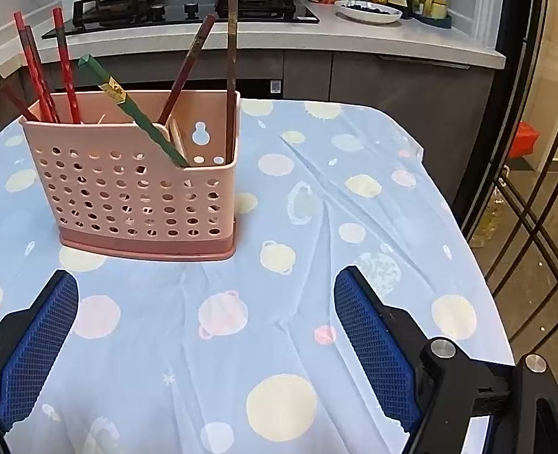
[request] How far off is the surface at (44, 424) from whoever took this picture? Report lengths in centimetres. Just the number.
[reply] 20
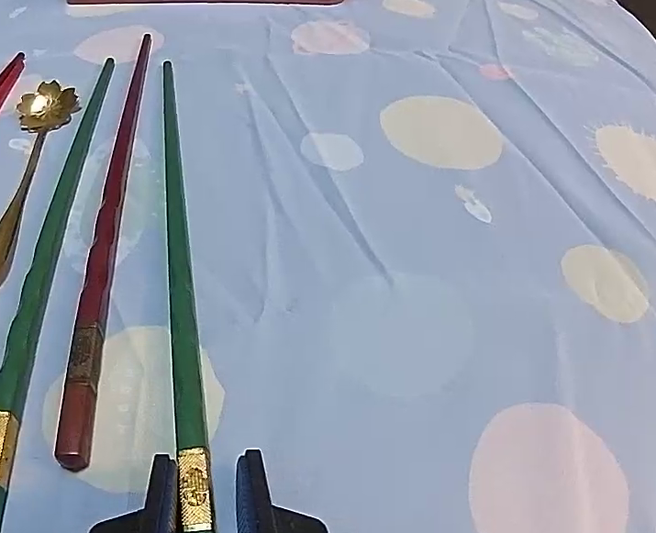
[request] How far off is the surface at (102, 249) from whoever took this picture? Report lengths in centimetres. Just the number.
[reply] 17
